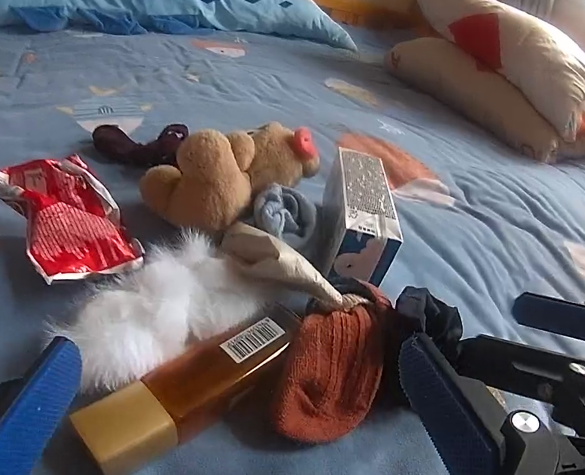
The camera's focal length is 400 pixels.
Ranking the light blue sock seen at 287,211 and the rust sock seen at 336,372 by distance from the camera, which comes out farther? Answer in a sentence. Of the light blue sock seen at 287,211 and the rust sock seen at 336,372, the more remote from the camera is the light blue sock.
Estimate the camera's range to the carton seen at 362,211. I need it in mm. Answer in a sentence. From the viewpoint of this photo, the carton seen at 362,211 is 242 mm away.
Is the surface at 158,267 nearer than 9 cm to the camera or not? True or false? false
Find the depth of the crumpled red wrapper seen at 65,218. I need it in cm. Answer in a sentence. The crumpled red wrapper seen at 65,218 sits 20.0 cm from the camera.
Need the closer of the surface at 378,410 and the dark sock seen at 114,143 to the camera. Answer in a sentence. Of the surface at 378,410 and the dark sock seen at 114,143, the camera is closer to the surface at 378,410.
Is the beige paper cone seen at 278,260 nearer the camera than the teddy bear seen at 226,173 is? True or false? true
